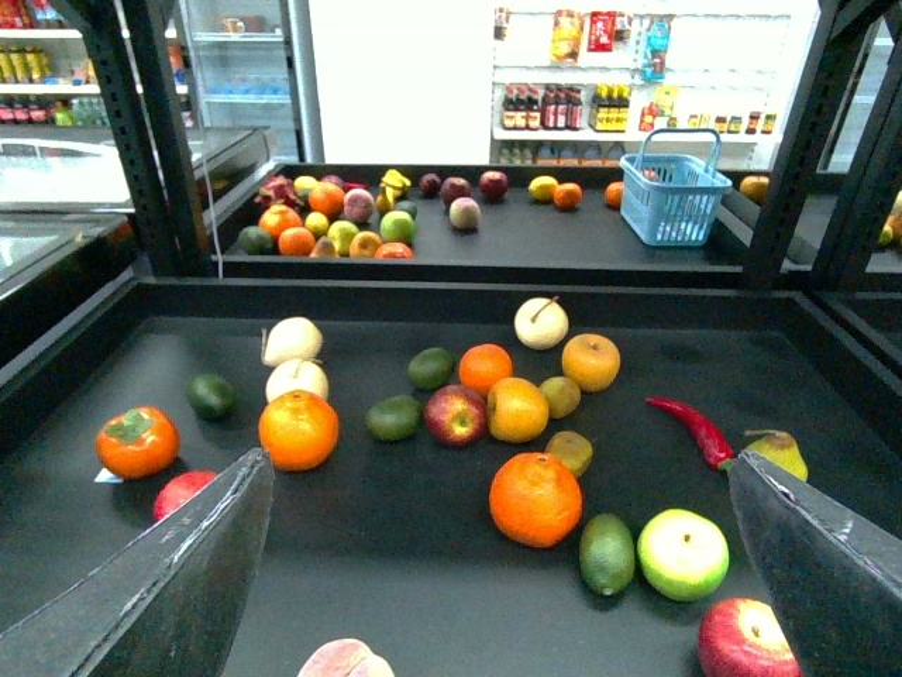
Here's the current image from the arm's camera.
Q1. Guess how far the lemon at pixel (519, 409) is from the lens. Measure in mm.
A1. approx. 701 mm

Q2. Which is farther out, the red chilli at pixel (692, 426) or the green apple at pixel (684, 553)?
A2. the red chilli

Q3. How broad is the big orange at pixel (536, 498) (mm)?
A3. approx. 95 mm

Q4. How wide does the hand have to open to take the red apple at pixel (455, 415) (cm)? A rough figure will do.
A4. approx. 8 cm

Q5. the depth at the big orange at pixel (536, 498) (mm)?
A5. approx. 562 mm

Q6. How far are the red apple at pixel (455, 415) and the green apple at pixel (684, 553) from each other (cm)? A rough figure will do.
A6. approx. 29 cm

